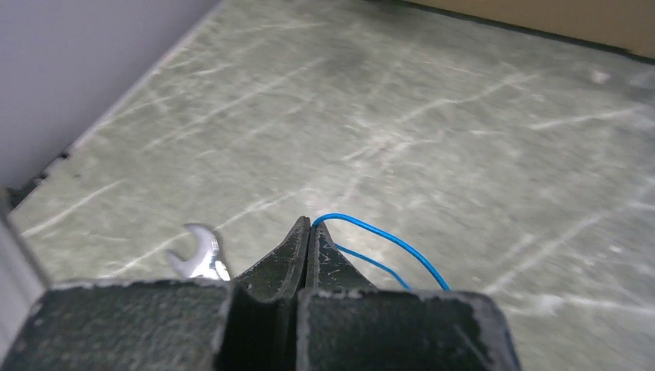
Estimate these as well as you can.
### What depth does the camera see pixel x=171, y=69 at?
Approx. 13.2 inches.

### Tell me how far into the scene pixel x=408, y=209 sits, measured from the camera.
Approx. 10.2 inches.

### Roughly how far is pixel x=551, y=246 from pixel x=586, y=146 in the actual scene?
Approx. 3.3 inches.

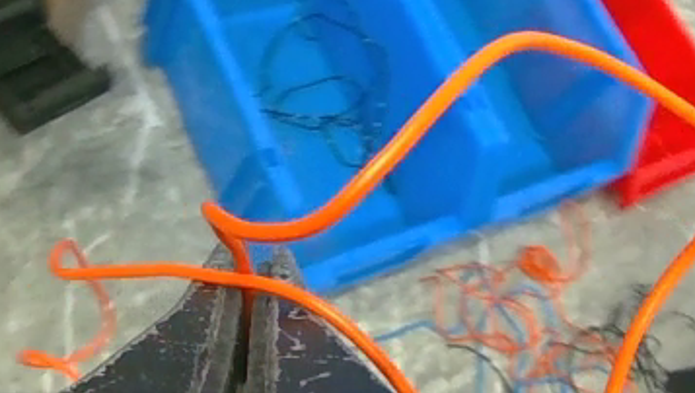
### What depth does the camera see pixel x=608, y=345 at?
Approx. 25.1 inches.

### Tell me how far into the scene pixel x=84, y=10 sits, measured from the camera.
Approx. 19.2 inches.

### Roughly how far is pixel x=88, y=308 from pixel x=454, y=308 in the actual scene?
Approx. 9.9 inches.

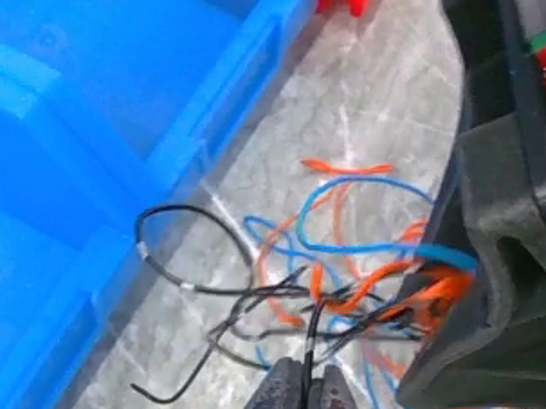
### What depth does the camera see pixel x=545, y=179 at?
Approx. 4.7 inches.

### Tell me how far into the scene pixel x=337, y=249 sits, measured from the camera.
Approx. 14.6 inches.

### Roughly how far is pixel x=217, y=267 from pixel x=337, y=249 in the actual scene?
Approx. 2.3 inches.

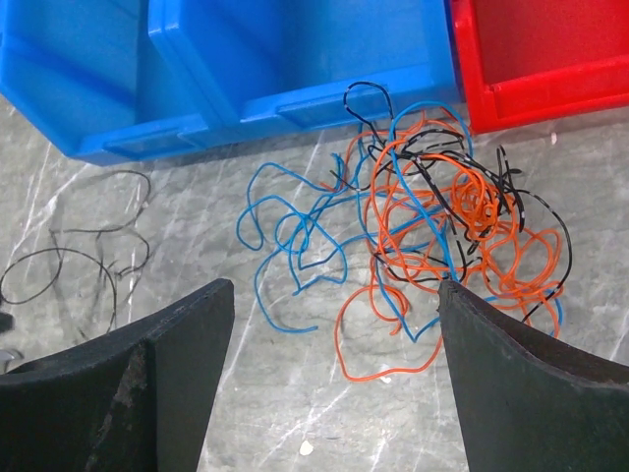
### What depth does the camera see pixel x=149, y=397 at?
Approx. 3.6 inches.

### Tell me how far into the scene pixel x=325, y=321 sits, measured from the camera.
Approx. 12.0 inches.

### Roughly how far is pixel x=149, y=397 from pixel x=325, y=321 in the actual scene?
Approx. 8.6 inches.

